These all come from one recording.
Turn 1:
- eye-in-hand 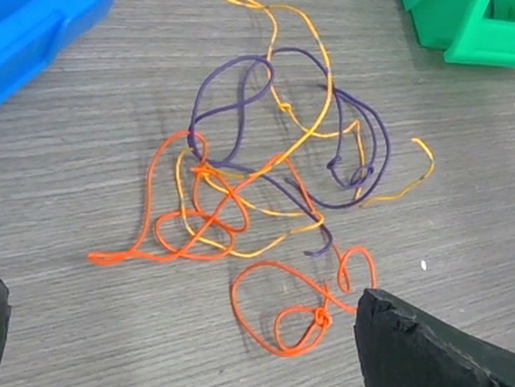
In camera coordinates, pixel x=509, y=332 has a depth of 0.387 m.
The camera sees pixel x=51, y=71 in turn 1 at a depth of 0.283 m.
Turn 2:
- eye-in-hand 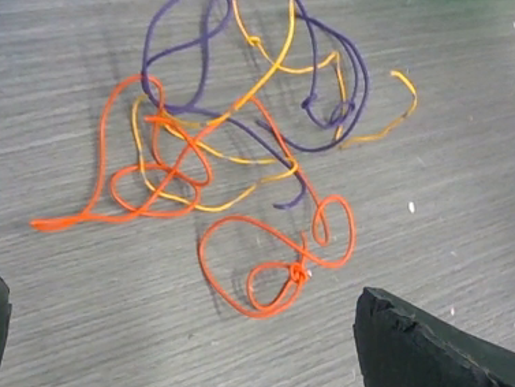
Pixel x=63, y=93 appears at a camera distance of 0.258 m.
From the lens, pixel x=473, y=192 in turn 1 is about 0.412 m away.
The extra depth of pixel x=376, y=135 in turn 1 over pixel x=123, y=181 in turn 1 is 0.098 m.
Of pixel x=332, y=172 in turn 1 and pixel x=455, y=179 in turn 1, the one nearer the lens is pixel x=332, y=172 in turn 1.
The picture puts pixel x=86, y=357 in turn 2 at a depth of 0.235 m.
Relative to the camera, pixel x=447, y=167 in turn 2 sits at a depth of 0.364 m.
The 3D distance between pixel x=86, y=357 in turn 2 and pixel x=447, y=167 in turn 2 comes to 0.238 m.
